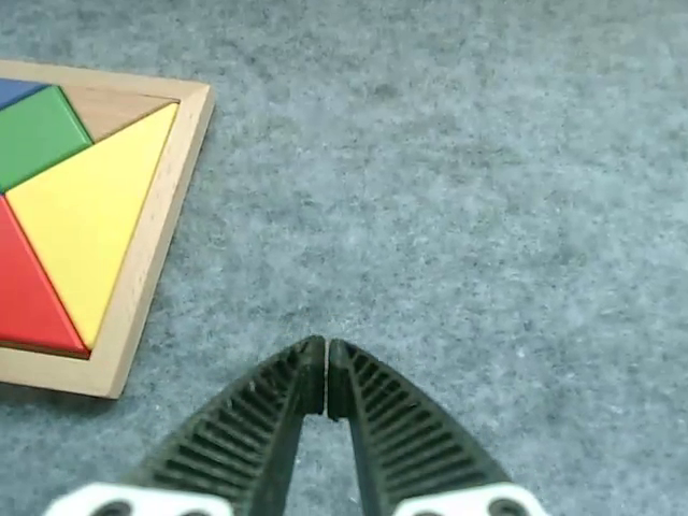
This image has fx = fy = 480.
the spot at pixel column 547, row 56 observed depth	8.0 in
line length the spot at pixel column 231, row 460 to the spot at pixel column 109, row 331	3.6 in
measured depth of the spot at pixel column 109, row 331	6.0 in
